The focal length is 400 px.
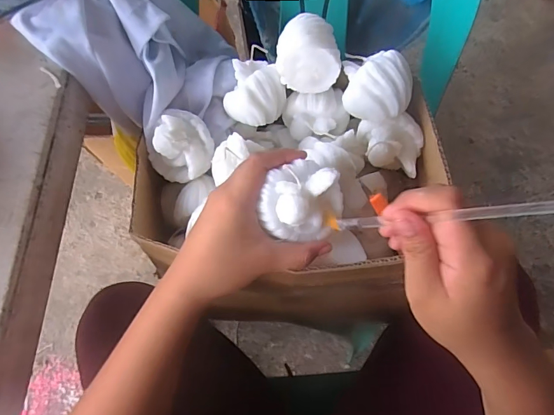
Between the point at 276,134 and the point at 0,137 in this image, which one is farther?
the point at 276,134

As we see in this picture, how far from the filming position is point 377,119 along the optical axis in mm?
401

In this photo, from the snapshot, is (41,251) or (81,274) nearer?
(41,251)

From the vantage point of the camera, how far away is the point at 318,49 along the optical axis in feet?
1.271

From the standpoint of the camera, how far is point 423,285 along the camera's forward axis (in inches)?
9.03

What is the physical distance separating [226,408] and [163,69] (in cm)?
35.7

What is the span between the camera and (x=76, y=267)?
103.2 cm

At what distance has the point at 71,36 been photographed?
37.3 centimetres

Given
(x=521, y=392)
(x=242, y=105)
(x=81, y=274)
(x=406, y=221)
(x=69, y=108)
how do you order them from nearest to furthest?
(x=406, y=221) → (x=521, y=392) → (x=69, y=108) → (x=242, y=105) → (x=81, y=274)

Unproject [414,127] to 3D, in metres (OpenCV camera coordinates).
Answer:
(0.142, -0.083, 0.417)

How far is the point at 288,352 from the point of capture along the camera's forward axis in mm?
936

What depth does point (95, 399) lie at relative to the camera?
281 millimetres

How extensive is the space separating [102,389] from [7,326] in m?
0.088

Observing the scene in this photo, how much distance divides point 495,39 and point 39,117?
1.218 m

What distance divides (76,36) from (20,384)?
29.9 centimetres

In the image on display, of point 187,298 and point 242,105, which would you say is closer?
point 187,298

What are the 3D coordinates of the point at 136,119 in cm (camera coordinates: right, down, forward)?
(-15.1, -9.5, 43.9)

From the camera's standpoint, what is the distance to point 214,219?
0.303 meters

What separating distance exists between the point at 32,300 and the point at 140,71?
9.74 inches

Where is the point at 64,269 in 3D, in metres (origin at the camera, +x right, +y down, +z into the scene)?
(-0.533, 0.155, 1.015)

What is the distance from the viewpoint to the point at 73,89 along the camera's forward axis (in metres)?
0.384

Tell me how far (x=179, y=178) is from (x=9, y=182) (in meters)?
0.150

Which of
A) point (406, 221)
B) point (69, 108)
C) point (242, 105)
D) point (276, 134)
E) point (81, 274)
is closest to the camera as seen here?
point (406, 221)
